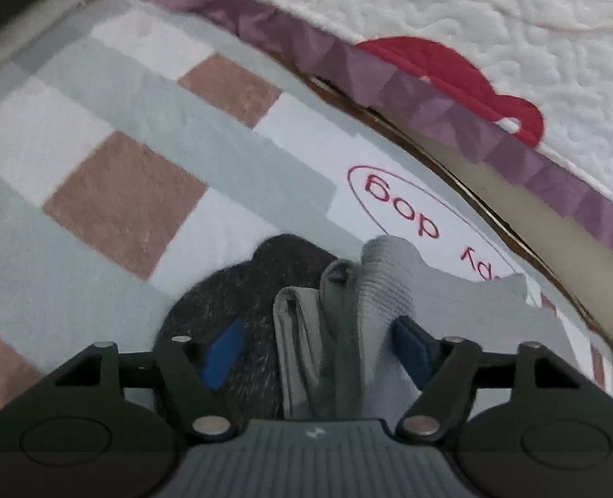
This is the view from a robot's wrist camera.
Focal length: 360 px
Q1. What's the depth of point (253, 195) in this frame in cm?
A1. It's roughly 21.3 centimeters from the lens.

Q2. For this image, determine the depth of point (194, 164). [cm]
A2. 20.0 centimeters.

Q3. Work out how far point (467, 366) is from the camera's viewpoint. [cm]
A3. Point (467, 366) sits about 8.1 centimeters away.

